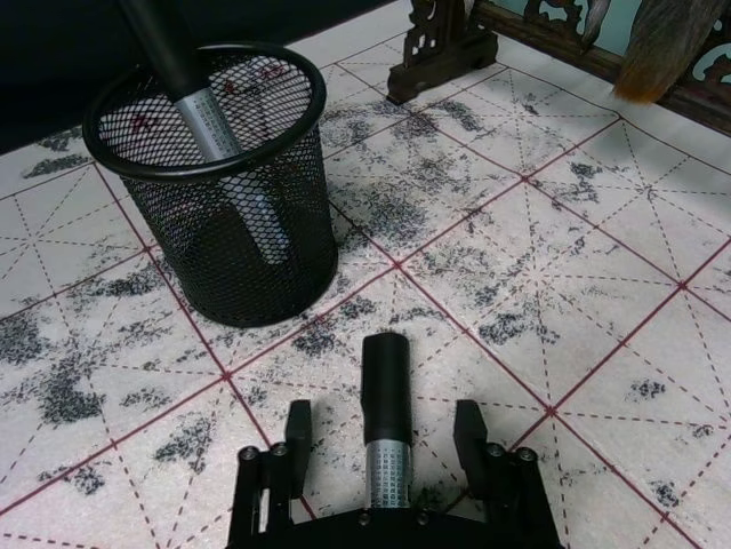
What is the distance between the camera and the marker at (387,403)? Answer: around 17.4 cm
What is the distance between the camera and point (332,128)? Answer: around 31.2 cm
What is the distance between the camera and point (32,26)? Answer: around 38.7 cm
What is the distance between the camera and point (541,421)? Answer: around 18.5 cm
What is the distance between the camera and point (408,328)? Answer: around 21.4 cm
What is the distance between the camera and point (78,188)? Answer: around 27.8 cm
